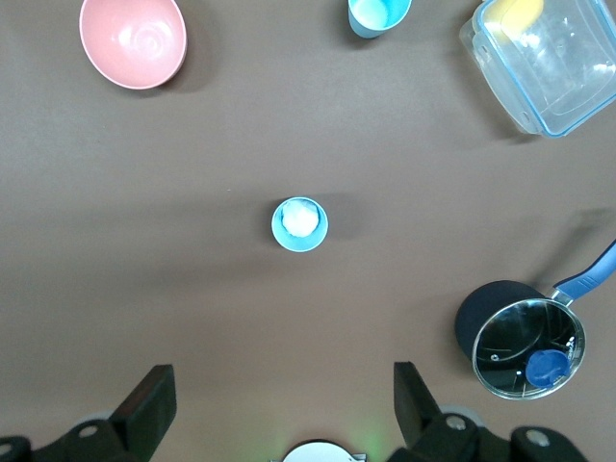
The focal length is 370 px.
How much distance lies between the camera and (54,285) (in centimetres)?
61.5

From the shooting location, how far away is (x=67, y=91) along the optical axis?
53.9 cm

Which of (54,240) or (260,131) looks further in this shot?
(54,240)

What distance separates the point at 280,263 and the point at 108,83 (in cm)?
37.0

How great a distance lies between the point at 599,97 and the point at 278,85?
0.443 m

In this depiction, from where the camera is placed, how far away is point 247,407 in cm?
68.0

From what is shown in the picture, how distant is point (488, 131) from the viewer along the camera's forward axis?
0.560 meters

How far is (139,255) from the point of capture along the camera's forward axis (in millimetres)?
604

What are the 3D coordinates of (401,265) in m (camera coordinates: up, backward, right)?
(-0.054, -0.613, 0.150)

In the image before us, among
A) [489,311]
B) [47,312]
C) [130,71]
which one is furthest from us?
[47,312]

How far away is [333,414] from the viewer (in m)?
0.686

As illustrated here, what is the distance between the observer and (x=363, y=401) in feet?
2.231

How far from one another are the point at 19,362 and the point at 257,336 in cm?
42.4

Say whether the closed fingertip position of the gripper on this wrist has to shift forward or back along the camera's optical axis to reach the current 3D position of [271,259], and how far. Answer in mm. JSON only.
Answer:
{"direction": "forward", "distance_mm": 444}

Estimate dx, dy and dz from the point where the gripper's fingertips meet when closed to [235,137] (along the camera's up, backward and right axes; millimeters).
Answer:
(203, -395, -102)

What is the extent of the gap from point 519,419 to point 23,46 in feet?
3.354

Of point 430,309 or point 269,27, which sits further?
point 430,309

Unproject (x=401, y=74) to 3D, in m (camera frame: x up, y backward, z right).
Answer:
(0.230, -0.539, 0.133)

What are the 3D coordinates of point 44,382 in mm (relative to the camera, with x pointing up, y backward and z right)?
(-269, -662, -476)

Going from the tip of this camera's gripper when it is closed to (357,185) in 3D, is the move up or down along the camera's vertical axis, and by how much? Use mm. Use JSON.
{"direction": "up", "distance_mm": 133}

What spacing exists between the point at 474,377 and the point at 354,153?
45.9 cm

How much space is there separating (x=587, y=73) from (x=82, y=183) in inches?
29.56

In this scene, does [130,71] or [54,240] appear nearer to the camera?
[130,71]

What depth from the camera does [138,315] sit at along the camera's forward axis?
631mm

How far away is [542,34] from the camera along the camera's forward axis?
1.624 ft

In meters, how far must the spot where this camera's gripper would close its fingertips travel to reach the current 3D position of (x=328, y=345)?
0.506

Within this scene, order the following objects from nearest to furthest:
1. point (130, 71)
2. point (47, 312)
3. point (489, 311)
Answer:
1. point (130, 71)
2. point (489, 311)
3. point (47, 312)
